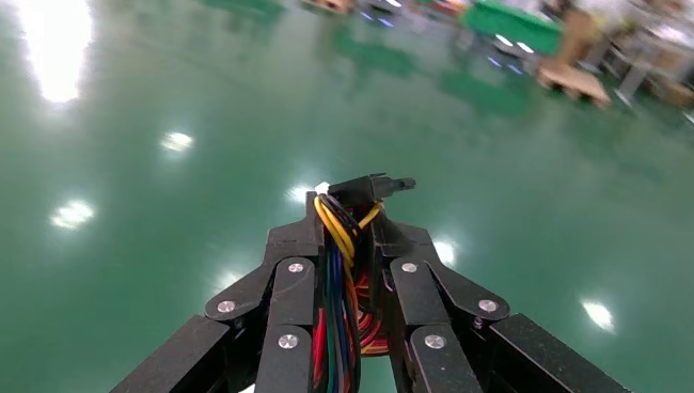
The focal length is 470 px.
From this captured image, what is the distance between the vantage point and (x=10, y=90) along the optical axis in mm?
2322

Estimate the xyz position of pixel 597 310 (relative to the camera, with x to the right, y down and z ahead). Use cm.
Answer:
(118.5, 54.3, 228.7)

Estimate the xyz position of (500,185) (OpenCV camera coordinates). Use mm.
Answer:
(983, -71, 3093)

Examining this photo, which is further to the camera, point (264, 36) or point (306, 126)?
point (264, 36)

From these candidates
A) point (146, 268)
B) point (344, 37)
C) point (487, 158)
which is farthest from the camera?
point (344, 37)

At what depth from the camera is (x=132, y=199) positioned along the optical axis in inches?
76.77

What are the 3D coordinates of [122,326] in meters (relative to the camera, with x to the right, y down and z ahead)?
(-0.733, 0.423, 1.453)

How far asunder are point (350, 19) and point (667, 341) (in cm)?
454.2

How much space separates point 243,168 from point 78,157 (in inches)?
30.75

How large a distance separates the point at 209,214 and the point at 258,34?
8.632ft

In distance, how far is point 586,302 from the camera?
90.67 inches

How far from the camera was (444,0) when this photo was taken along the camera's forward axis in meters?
6.06

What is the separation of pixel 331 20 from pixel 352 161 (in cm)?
304.4

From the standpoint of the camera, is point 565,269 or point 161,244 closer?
point 161,244

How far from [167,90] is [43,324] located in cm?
181.7

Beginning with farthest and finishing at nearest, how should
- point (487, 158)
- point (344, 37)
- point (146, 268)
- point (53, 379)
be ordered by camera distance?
point (344, 37) → point (487, 158) → point (146, 268) → point (53, 379)

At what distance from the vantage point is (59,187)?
6.120 ft

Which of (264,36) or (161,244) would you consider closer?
(161,244)

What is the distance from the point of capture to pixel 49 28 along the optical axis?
3032mm

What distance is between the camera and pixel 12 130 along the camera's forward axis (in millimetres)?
2064

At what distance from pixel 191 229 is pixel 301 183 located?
702 millimetres

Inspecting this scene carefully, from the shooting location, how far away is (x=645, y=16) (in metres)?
6.14

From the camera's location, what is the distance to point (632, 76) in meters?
6.51
